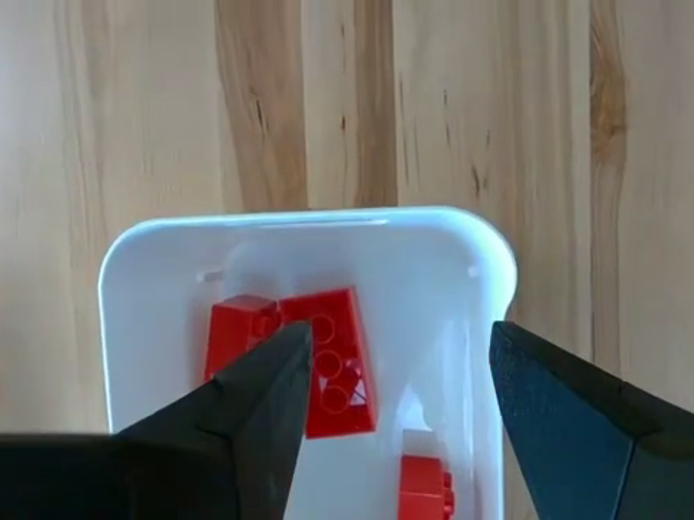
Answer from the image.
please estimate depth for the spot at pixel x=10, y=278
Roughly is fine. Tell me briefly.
26 cm.
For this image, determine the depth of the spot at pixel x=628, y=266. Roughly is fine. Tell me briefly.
21 cm or so.
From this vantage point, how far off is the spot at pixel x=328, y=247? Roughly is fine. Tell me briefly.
23 cm or so.
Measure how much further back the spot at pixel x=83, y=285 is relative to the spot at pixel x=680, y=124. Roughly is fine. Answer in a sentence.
That's about 5 cm.
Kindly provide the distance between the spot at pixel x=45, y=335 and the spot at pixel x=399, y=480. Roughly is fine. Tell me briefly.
Just about 21 cm.
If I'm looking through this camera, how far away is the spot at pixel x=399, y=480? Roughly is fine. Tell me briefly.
Around 23 cm.
